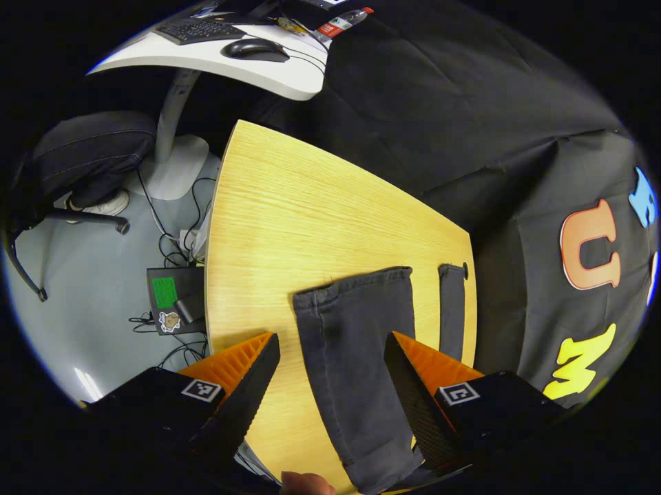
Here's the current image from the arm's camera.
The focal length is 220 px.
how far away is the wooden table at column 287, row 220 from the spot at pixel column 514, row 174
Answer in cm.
66.4 cm
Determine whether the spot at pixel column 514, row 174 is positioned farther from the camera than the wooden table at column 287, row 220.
yes
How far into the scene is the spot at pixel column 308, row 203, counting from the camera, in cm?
21.2 cm
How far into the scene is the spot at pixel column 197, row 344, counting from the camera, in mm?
616 mm
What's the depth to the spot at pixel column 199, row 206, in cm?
75.8 cm
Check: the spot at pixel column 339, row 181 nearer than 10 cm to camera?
no
